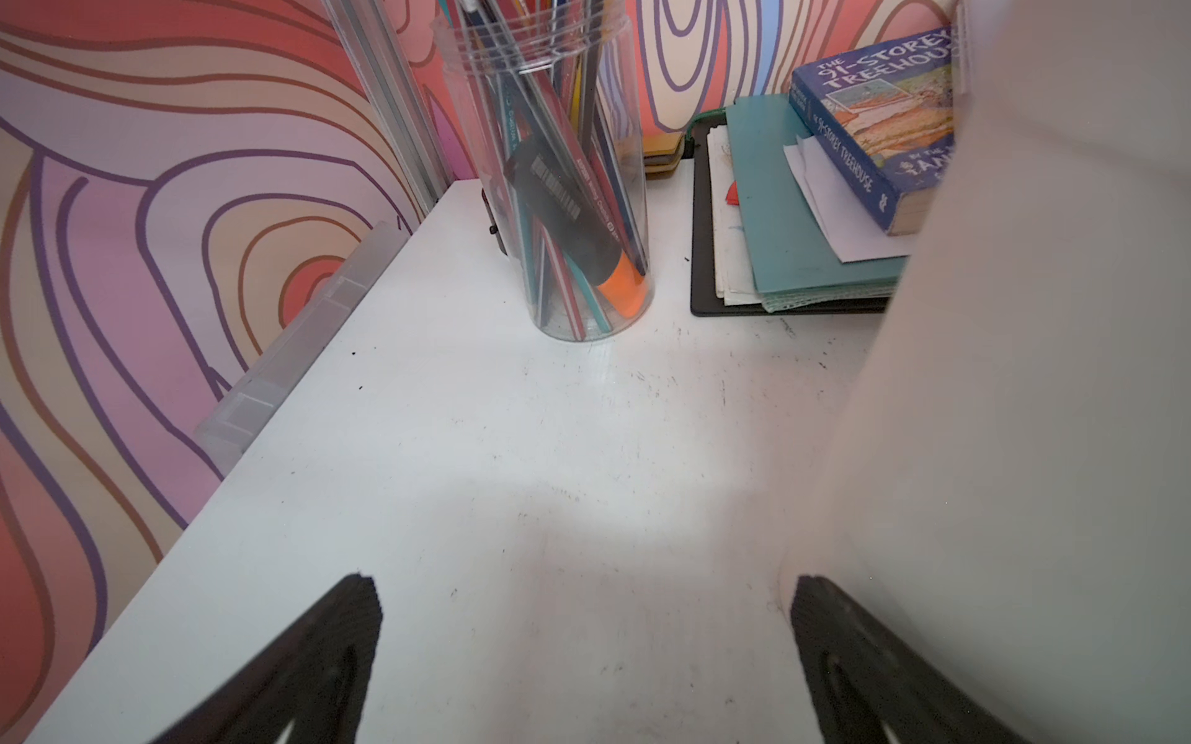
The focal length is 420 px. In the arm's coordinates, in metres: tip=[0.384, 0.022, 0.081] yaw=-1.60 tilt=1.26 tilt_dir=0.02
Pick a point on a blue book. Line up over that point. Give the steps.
Blue book: at (870, 97)
Spot straight below the gripper: (631, 673)
Offset right in the image: about 0.185 m
Offset up in the image: about 0.282 m
Image right, in the arm's axes = (cos(yaw), sin(yaw)) = (cos(-1.60), sin(-1.60)) = (-0.029, -1.000)
Image up, in the arm's axes = (-sin(yaw), cos(yaw)) = (1.000, -0.029)
Move = offset right * image right + offset up * image up = 0.185 * (-0.029, -1.000) + 0.282 * (1.000, -0.029) = (0.277, -0.193) m
New position = tip + move = (0.384, 0.022) + (0.277, -0.193) = (0.661, -0.171) m
Length of the move = sqrt(0.277^2 + (-0.193)^2) = 0.338 m
Lined up to begin with (within 0.02 m)? 0.338 >= 0.02, so no
